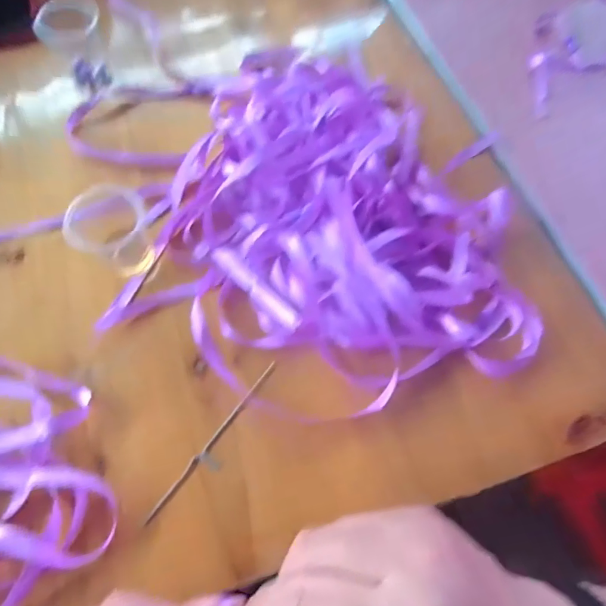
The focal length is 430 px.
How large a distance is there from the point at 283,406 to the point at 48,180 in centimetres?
27.9

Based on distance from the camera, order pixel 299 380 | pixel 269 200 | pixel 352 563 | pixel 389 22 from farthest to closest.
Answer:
pixel 389 22 > pixel 269 200 > pixel 299 380 > pixel 352 563

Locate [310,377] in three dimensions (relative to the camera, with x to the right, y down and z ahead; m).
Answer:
(0.005, 0.050, 0.291)

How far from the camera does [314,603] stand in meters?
0.14

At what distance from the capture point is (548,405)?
29.0cm

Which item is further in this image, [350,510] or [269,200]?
[269,200]

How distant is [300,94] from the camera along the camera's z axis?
36.3cm

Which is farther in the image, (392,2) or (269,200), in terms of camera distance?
(392,2)

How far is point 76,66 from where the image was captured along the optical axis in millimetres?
401

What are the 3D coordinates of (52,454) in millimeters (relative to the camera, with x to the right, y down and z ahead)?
(-153, 92, 262)

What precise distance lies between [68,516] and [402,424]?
0.679ft

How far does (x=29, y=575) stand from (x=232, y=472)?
0.383 ft

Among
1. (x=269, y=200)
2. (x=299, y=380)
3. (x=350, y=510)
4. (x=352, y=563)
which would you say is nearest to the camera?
(x=352, y=563)

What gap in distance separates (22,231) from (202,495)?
0.25 m

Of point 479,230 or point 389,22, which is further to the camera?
point 389,22

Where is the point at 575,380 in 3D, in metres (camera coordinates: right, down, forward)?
(0.189, 0.054, 0.297)

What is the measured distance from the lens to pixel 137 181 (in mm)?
357

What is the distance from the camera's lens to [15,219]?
347 mm

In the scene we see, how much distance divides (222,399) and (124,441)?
0.216ft

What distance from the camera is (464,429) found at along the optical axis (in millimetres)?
282

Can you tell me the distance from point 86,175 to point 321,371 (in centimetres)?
26.2

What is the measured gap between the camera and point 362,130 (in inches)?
13.53

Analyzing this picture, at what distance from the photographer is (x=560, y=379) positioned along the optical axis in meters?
0.30
